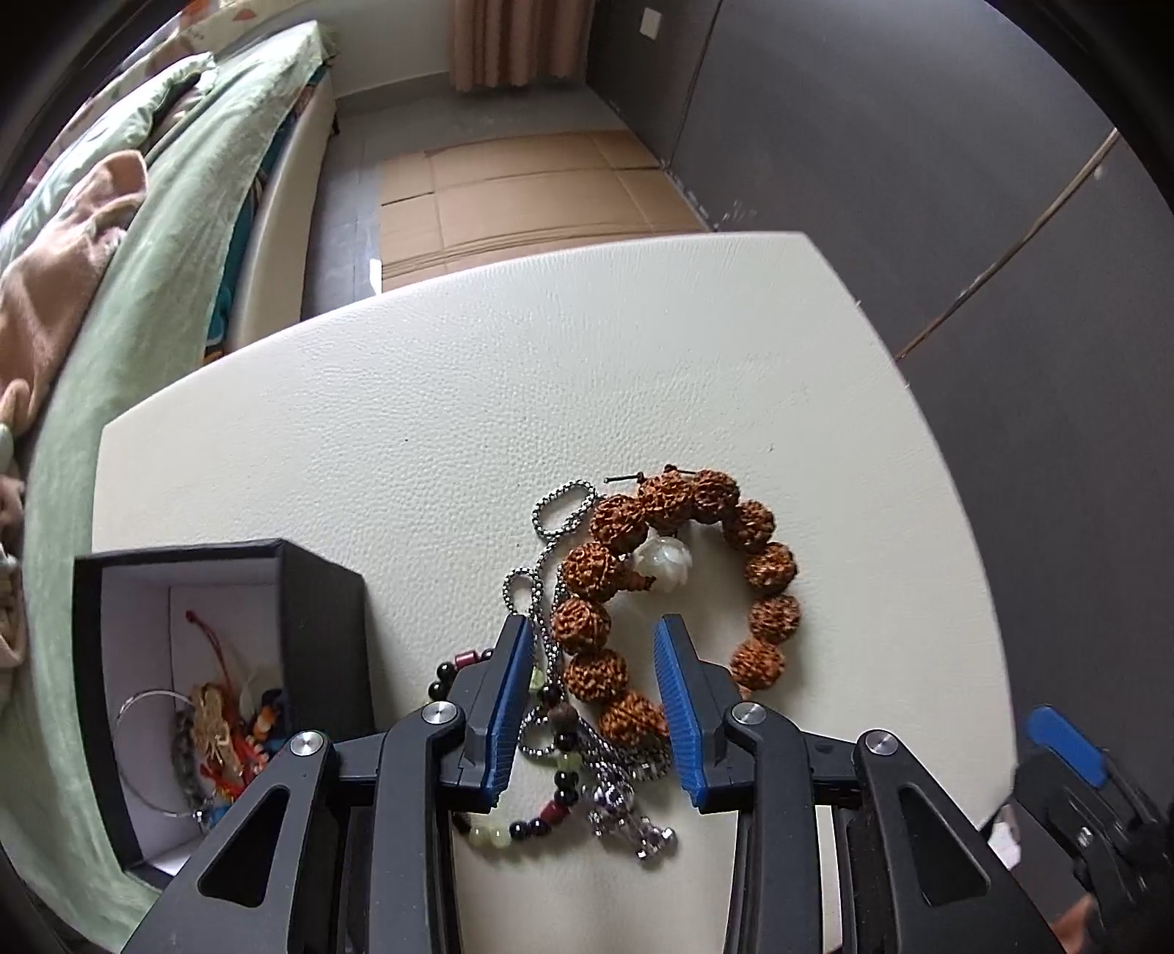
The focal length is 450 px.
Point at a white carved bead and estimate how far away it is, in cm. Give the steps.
Location: (664, 561)
Opposite edges: (647, 540), (683, 584)
Span in the image = sqrt((683 - 647)^2 + (584 - 540)^2) = 57 px
True span: about 1.9 cm
Distance = focal length * true span / span in the image = 450 * 1.9 / 57 = 15.0 cm
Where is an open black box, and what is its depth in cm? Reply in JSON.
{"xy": [322, 630], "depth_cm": 10.6}
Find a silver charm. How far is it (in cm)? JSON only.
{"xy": [624, 807], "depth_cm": 12.8}
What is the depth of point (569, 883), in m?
0.120
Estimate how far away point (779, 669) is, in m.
0.137
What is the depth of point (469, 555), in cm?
15.2
